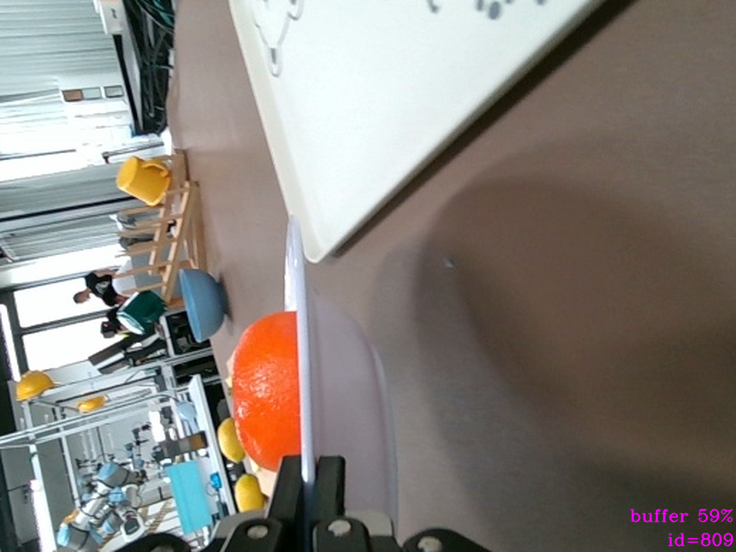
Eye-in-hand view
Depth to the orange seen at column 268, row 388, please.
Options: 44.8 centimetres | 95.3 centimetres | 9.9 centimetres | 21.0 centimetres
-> 21.0 centimetres
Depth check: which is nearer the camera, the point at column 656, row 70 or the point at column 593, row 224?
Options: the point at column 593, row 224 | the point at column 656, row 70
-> the point at column 656, row 70
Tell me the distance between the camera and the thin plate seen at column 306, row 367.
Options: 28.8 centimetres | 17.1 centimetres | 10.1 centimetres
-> 17.1 centimetres
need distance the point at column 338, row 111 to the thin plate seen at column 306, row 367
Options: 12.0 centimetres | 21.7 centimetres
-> 21.7 centimetres
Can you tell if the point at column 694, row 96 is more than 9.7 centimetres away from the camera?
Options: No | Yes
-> Yes
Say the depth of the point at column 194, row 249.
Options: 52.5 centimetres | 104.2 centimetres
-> 104.2 centimetres
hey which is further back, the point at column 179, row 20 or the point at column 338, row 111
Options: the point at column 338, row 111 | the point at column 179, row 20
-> the point at column 179, row 20
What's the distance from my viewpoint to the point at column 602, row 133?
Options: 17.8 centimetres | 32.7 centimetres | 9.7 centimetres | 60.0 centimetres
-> 17.8 centimetres
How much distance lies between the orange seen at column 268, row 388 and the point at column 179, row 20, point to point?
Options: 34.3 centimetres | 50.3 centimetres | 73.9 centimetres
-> 73.9 centimetres
